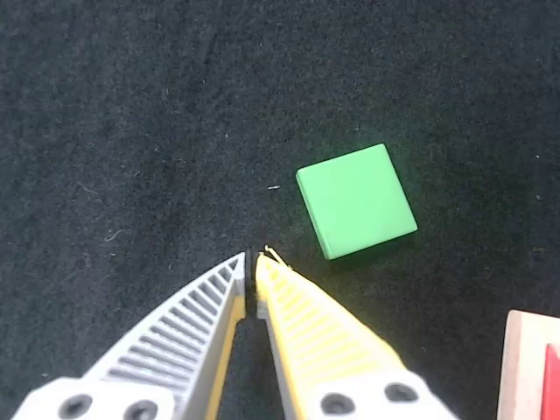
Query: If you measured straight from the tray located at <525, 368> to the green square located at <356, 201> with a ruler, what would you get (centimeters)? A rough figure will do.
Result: 8 cm
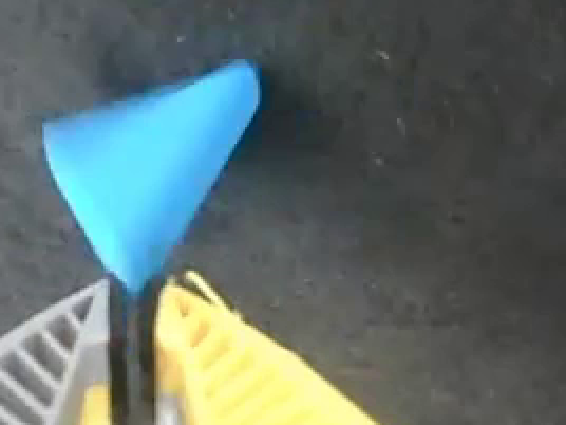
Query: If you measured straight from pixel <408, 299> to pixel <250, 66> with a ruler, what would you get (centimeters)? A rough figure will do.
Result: 4 cm
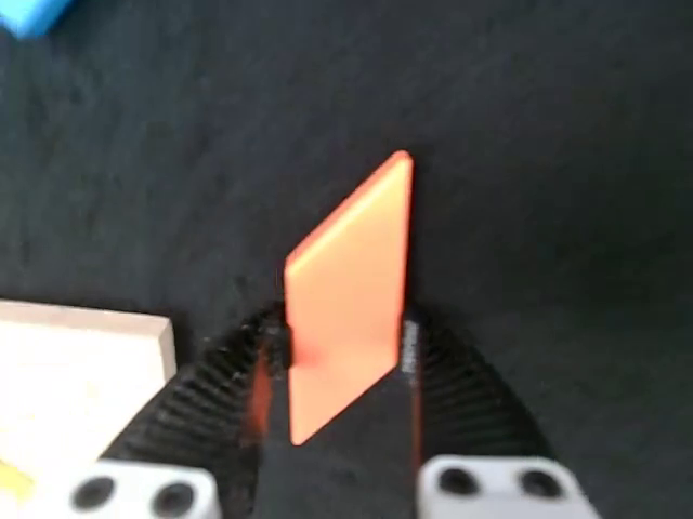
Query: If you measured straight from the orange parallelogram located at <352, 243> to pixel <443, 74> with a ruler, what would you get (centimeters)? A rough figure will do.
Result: 4 cm
